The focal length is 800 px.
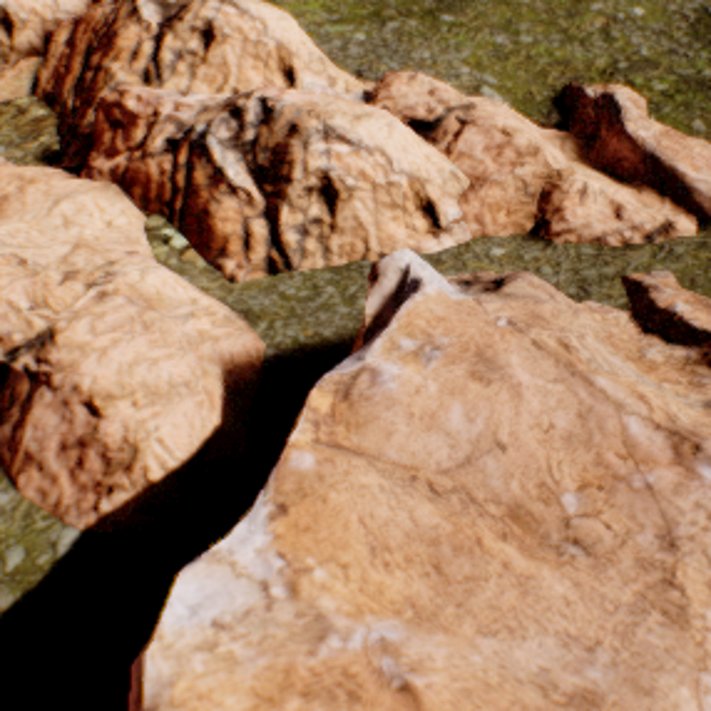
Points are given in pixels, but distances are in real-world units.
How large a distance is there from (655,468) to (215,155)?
84.1 feet

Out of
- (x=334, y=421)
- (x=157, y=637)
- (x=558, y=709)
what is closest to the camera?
(x=558, y=709)

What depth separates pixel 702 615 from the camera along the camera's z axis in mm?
16090

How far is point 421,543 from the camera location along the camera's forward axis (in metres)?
18.0

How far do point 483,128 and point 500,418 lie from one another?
24.6 m

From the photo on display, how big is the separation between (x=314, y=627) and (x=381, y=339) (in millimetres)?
9782

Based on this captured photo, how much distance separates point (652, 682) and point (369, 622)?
5287 millimetres

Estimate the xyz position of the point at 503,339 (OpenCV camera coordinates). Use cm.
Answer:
(440, -52, 2296)

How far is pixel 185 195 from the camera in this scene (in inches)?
1499

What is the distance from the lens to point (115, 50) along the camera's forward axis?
47.5 metres

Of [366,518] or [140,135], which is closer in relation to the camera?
[366,518]

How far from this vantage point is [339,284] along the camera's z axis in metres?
36.1

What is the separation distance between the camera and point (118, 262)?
33552mm

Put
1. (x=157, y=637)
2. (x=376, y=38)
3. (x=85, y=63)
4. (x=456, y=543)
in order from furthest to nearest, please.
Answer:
(x=376, y=38) > (x=85, y=63) > (x=456, y=543) > (x=157, y=637)

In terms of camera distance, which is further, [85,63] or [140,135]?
[85,63]

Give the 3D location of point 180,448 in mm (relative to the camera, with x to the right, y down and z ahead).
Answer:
(-5394, 2817, 27536)

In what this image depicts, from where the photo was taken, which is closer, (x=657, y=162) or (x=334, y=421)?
(x=334, y=421)

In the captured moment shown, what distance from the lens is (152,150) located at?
3924 cm

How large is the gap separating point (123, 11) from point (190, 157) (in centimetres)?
1702

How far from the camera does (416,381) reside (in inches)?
869

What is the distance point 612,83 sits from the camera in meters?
48.9

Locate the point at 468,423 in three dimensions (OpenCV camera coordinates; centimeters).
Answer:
(311, 174, 2128)

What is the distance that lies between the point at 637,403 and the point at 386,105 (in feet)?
93.9
